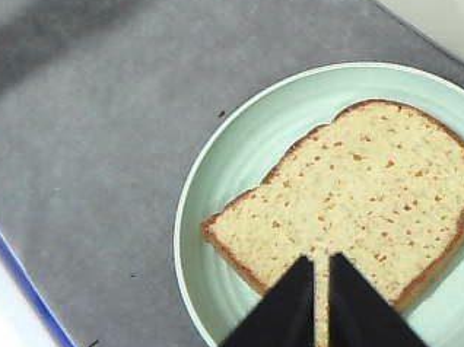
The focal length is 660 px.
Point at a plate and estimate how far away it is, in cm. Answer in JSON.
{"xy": [463, 315], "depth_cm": 34.2}
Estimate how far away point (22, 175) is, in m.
0.437
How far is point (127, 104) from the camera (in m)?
0.453
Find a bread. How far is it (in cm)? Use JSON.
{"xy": [383, 187], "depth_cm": 36.7}
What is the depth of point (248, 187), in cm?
39.0
